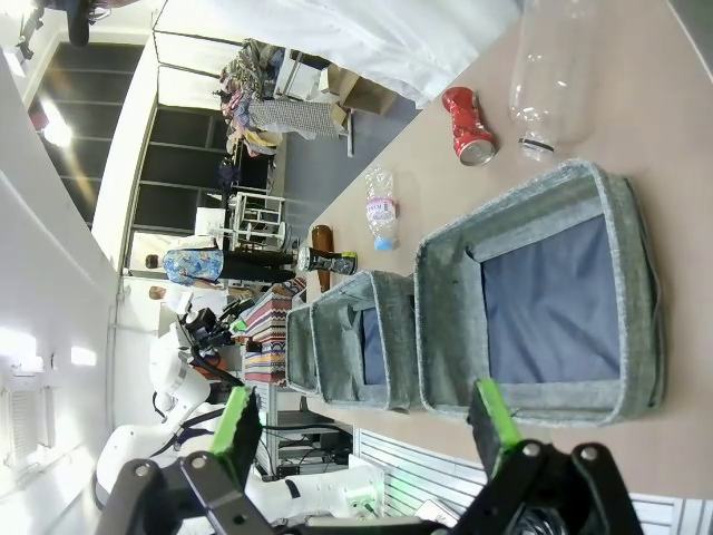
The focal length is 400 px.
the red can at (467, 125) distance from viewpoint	21 in
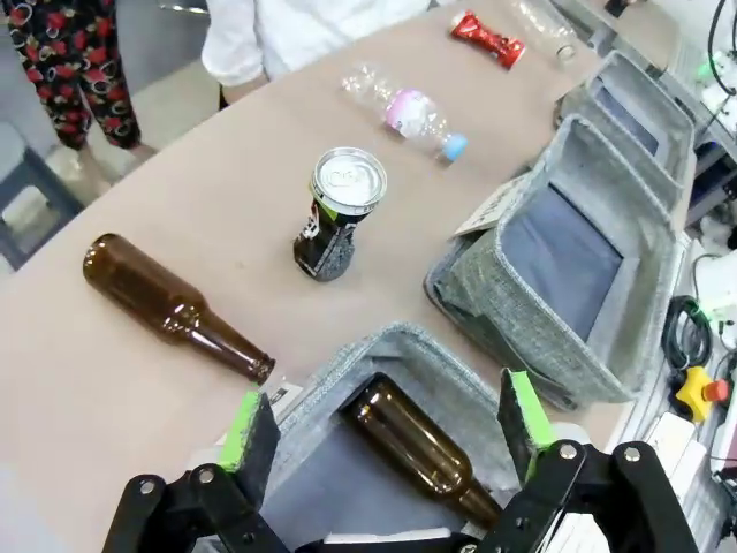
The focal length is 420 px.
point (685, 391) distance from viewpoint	23 in
